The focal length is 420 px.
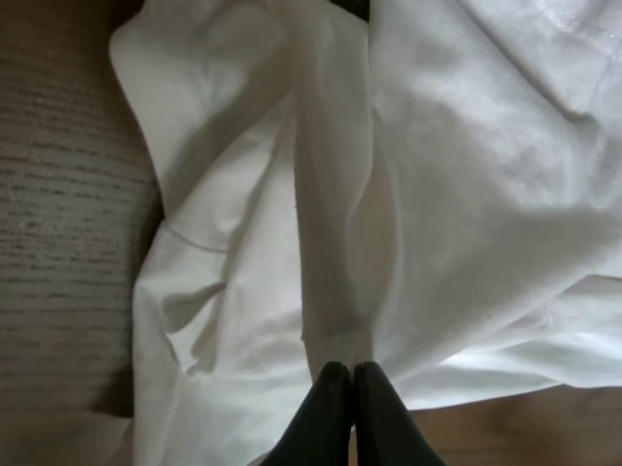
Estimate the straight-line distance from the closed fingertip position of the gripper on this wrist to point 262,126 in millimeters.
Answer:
88

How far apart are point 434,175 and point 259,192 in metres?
0.077

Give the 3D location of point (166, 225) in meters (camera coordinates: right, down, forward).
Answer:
(-0.046, -0.002, 0.140)

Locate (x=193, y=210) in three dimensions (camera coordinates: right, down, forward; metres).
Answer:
(-0.038, -0.007, 0.142)

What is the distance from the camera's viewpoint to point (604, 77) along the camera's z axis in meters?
0.182

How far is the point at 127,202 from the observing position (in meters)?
0.146

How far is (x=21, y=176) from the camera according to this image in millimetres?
134

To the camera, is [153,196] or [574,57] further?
[574,57]

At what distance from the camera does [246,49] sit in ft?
0.440

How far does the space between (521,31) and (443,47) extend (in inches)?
1.44

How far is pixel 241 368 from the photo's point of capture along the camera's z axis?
172 mm

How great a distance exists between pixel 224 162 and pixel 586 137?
0.170m

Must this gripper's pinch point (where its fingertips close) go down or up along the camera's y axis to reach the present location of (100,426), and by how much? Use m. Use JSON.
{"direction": "down", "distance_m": 0.046}

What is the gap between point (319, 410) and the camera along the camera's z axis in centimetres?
6.9

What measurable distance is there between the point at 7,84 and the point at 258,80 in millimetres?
68

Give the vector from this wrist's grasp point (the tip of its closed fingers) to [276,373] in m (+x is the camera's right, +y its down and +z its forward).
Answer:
(-0.023, 0.026, 0.086)

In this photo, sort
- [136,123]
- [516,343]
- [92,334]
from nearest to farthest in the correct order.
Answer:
[136,123] < [92,334] < [516,343]

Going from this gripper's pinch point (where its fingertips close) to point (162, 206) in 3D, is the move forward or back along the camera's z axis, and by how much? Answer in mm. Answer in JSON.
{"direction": "forward", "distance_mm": 55}

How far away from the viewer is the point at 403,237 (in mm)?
179

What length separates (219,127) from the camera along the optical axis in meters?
0.141

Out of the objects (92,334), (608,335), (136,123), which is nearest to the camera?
(136,123)

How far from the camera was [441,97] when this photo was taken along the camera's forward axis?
164 mm

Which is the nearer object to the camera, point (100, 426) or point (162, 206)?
point (162, 206)

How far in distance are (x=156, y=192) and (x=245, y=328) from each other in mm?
61

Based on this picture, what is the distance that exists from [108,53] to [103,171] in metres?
0.036

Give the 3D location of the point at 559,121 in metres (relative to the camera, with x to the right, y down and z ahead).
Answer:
(0.114, -0.052, 0.183)
